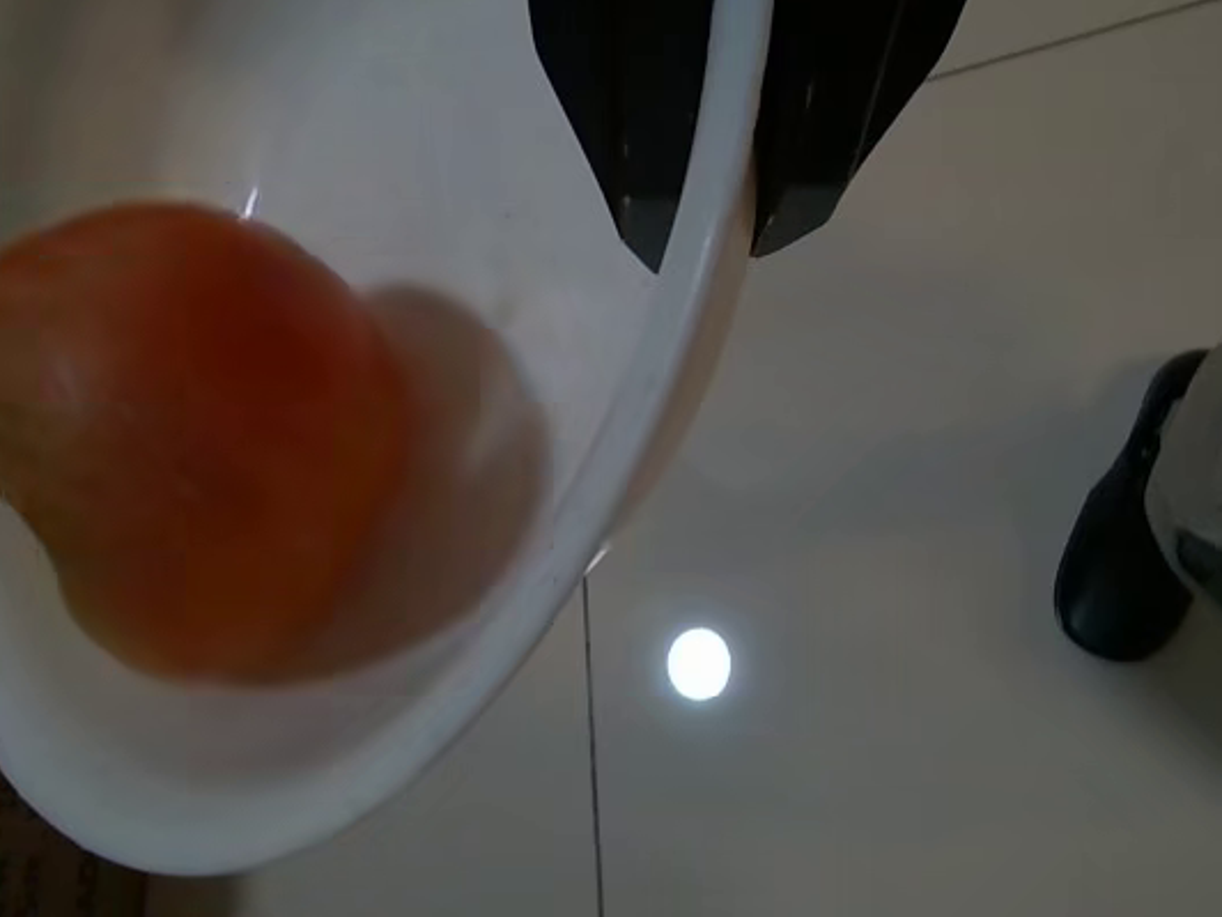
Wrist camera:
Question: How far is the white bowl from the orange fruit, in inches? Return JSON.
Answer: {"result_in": 2.5}

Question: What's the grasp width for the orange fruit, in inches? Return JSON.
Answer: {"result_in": 2.0}

